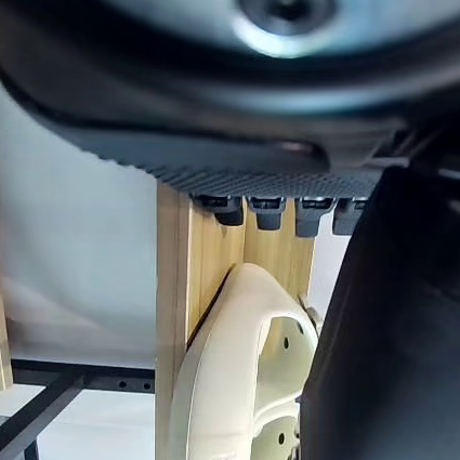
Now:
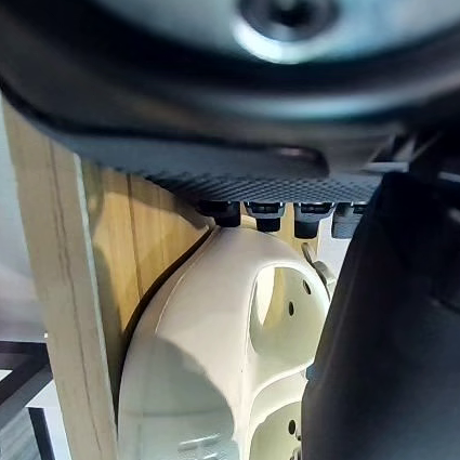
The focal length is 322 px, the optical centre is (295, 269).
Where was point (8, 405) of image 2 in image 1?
[42, 415]
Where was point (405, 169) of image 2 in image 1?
on the gripper
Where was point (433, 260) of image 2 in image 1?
on the gripper
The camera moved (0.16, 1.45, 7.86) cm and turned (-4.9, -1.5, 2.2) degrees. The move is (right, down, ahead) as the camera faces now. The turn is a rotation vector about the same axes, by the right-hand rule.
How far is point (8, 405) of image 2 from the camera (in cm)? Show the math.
Same point in image 1: (42, 415)
Lens distortion: small
With the camera's turn undone = (42, 415) rotated by (4.9, 1.5, -2.2) degrees = (69, 389)
Disparity in x = 69 - 8 = 61 px
Pixels from centre = 69 - 295 = -226 px
Depth = (focal length × move right - pixels from centre × move ahead) / disparity = (322 × 0.16 - (-226) × 7.86) / 61 = (51.52 - (-1776.36)) / 61 = 1827.88 / 61 = 30.0 cm
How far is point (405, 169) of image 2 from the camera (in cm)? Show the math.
Same point in image 1: it moves with the camera, so can't triangulate
Estimated depth ≈ 5.0 cm
